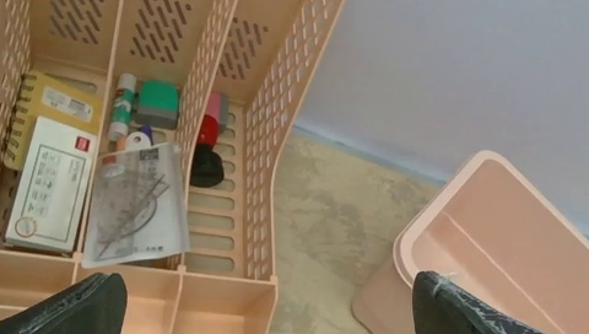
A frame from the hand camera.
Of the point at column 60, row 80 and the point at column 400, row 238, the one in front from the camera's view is the point at column 400, row 238.
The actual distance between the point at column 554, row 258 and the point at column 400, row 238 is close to 9 in.
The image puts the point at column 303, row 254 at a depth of 23 in.
